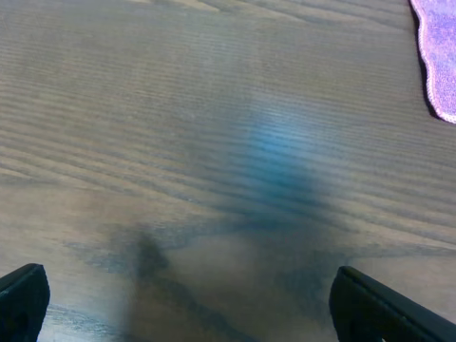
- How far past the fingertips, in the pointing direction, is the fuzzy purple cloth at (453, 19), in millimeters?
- About 218 millimeters.
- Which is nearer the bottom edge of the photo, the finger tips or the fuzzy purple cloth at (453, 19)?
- The finger tips.
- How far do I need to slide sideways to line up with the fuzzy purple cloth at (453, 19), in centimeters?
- Right by 22.5 centimeters.
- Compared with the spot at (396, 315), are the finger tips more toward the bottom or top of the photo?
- Top.
